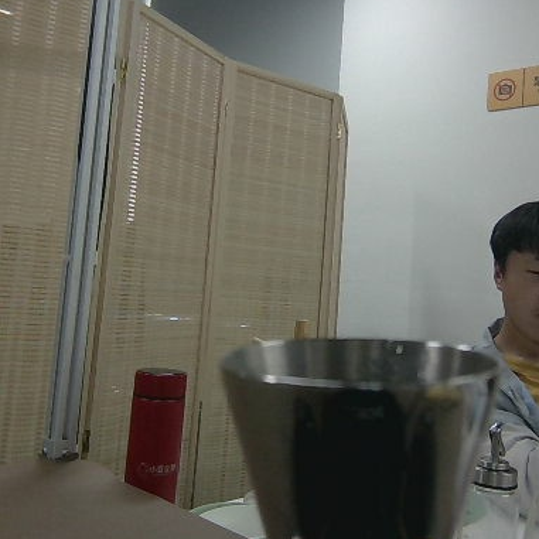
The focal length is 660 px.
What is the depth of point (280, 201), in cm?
186.7
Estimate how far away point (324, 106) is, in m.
1.980
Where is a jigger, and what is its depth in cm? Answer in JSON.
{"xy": [313, 433], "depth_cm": 23.1}
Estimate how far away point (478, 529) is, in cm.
67.5
